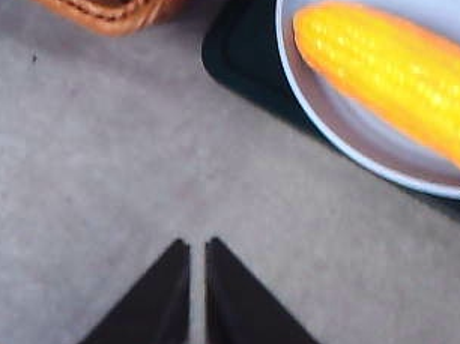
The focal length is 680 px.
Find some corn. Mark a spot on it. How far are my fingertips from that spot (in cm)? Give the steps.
Where the fingertips would meet: at (199, 258), depth ~ 12.3 cm
Corn: at (424, 83), depth ~ 29.0 cm
Forward = object depth - fingertip depth = 29.0 - 12.3 = 16.7 cm
Right of the fingertips ~ 9.8 cm
Down from the fingertips ~ -3.5 cm
Total distance = sqrt(forward**2 + right**2 + down**2) = sqrt(16.7**2 + 9.8**2 + (-3.5)**2) = 19.7 cm
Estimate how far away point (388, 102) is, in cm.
30.4
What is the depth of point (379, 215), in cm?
32.4
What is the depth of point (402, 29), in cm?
31.0
